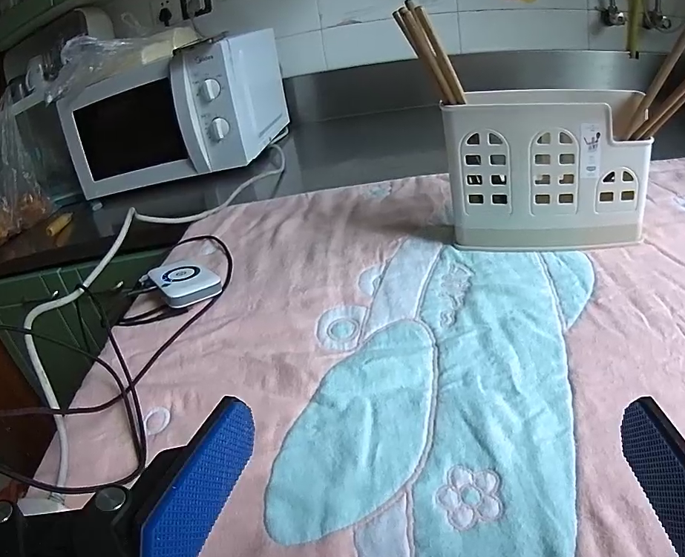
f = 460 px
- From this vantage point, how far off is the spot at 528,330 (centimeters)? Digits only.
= 32
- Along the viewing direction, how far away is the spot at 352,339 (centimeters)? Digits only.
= 36
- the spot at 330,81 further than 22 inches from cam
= Yep.
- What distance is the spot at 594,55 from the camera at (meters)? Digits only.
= 0.91
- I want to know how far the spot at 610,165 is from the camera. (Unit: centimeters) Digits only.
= 35
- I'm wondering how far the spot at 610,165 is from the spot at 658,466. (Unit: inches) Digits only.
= 14
